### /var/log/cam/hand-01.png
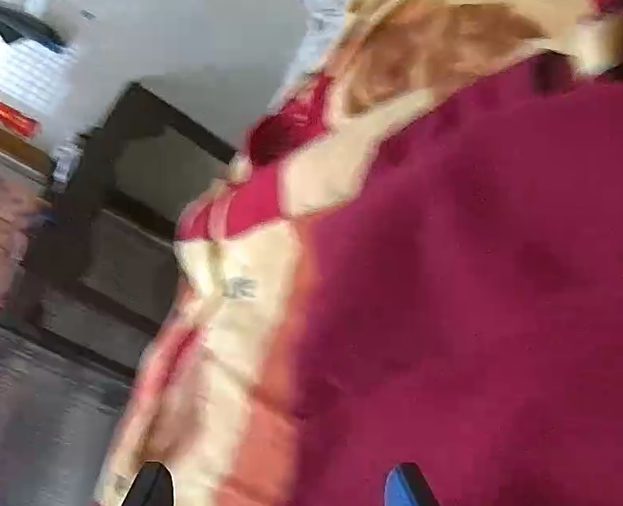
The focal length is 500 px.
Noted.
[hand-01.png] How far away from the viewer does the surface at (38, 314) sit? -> 190.2 cm
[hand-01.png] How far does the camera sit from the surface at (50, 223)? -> 138.1 cm
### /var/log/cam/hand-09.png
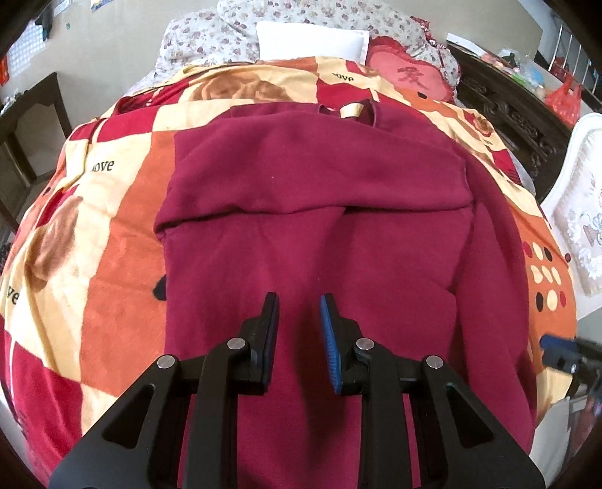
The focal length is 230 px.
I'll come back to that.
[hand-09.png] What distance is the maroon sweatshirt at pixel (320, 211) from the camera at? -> 20.5 cm
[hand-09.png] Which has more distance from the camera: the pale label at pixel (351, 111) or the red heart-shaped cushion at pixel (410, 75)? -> the red heart-shaped cushion
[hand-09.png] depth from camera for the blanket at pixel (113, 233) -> 18.4 cm
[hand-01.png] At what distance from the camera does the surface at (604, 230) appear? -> 15.8 cm
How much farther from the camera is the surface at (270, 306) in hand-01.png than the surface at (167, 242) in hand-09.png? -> 19.7 cm
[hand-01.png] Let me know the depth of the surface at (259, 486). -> 28.8 cm
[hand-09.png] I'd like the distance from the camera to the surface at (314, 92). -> 38.1 cm
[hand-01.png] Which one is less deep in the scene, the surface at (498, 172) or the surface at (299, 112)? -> the surface at (498, 172)
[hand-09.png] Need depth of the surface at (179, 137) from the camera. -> 22.7 cm
